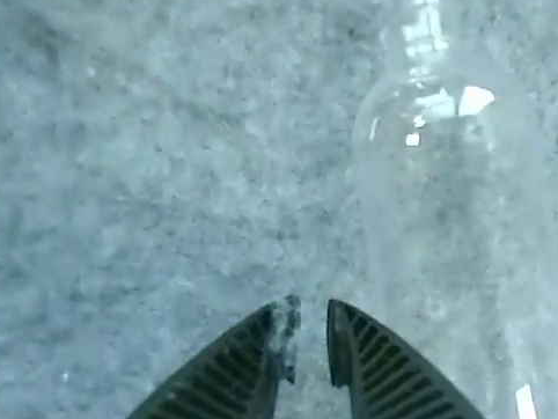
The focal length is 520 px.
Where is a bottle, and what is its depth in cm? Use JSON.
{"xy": [457, 196], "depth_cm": 14.0}
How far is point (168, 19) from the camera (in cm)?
13.5
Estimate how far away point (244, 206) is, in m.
0.133
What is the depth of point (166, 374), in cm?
12.6
